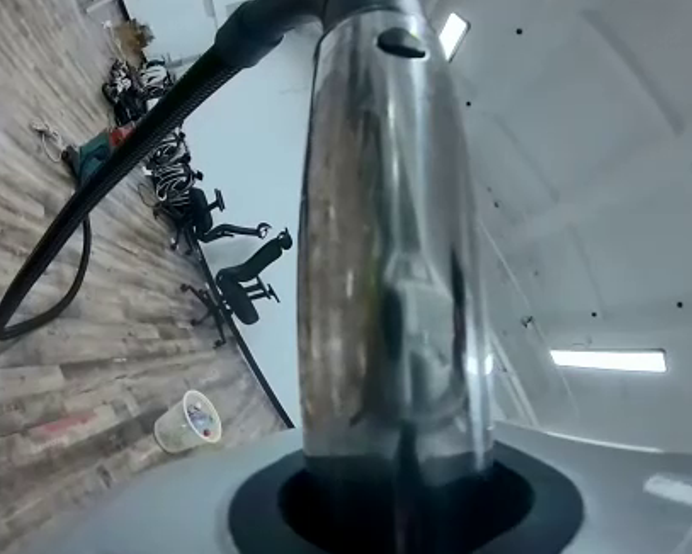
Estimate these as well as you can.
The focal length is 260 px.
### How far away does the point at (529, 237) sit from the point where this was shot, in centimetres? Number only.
281.6

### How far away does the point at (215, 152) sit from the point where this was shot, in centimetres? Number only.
347.0

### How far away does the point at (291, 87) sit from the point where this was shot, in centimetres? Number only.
390.8

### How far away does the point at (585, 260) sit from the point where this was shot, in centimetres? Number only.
216.8

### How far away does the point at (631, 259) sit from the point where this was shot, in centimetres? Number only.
163.7

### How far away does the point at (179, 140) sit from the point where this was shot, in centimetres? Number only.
302.3

